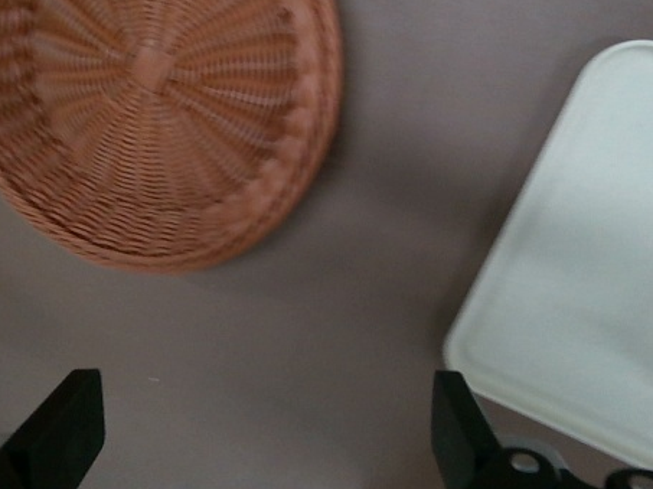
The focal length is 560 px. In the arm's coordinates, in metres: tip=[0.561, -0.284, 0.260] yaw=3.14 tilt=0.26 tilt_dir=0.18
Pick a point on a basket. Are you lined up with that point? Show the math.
Basket: at (144, 61)
Spot straight below the gripper: (384, 196)
Error right in the image: about -0.179 m
Error up in the image: about 0.099 m
Image right, in the arm's axes = (cos(yaw), sin(yaw)) = (cos(3.14), sin(3.14)) = (-1.000, 0.002)
Image up, in the arm's axes = (-sin(yaw), cos(yaw)) = (-0.002, -1.000)
Move = error right * image right + error up * image up = -0.179 * (-1.000, 0.002) + 0.099 * (-0.002, -1.000) = (0.179, -0.099) m
New position = tip + move = (0.561, -0.284) + (0.179, -0.099) = (0.740, -0.383) m
Length of the move = sqrt(0.179^2 + (-0.099)^2) = 0.205 m
Lined up (within 0.02 m)? 0.205 >= 0.02, so no
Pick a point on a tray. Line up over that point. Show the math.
Tray: at (627, 263)
Spot straight below the gripper: (384, 196)
Error right in the image: about 0.165 m
Error up in the image: about -0.041 m
Image right, in the arm's axes = (cos(yaw), sin(yaw)) = (cos(3.14), sin(3.14)) = (-1.000, 0.002)
Image up, in the arm's axes = (-sin(yaw), cos(yaw)) = (-0.002, -1.000)
Move = error right * image right + error up * image up = 0.165 * (-1.000, 0.002) + (-0.041) * (-0.002, -1.000) = (-0.165, 0.041) m
New position = tip + move = (0.561, -0.284) + (-0.165, 0.041) = (0.396, -0.243) m
Length of the move = sqrt((-0.165)^2 + 0.041^2) = 0.170 m
Lined up before the move (within 0.02 m)? 0.170 >= 0.02, so no
